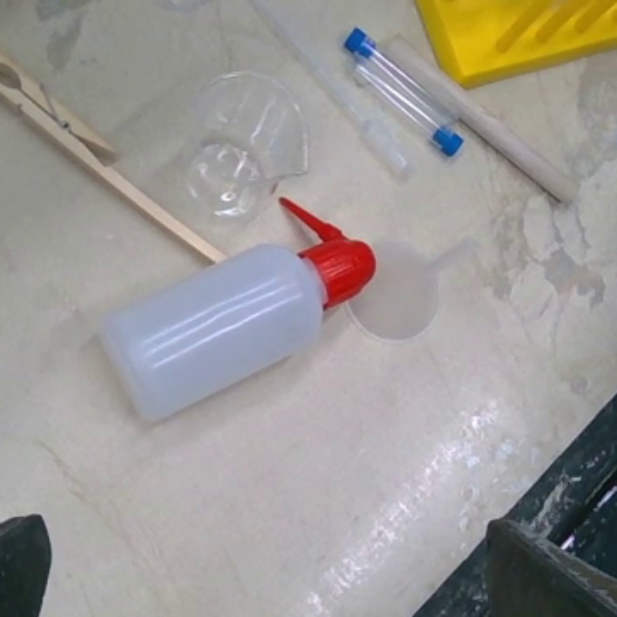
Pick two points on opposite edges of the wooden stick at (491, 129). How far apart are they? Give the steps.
Real size ≈ 15.3 cm
Edges: (388, 43), (574, 197)
Size in the image = √((574 - 388)² + (197 - 43)²) = 241 px
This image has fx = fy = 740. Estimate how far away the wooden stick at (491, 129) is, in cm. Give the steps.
Depth = focal length × real size / size in the image = 740 × 15.3 / 241 = 47.0 cm
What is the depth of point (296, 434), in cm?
41.9
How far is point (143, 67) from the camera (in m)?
0.411
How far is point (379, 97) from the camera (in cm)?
45.0
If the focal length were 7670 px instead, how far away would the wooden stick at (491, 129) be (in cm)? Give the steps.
Depth = focal length × real size / size in the image = 7670 × 15.3 / 241 = 486.9 cm
